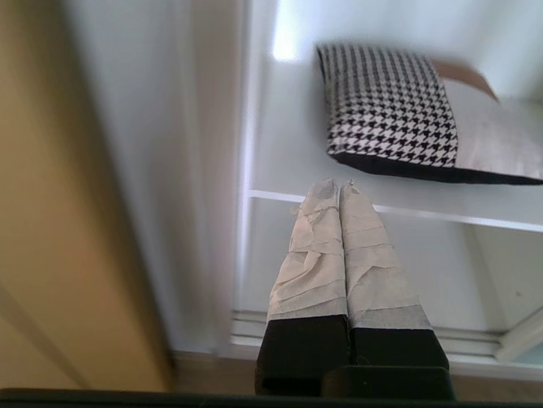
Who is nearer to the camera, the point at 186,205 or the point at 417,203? The point at 186,205
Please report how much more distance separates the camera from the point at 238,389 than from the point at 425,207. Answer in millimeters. Roughly 242mm
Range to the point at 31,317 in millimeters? Roughly 423mm
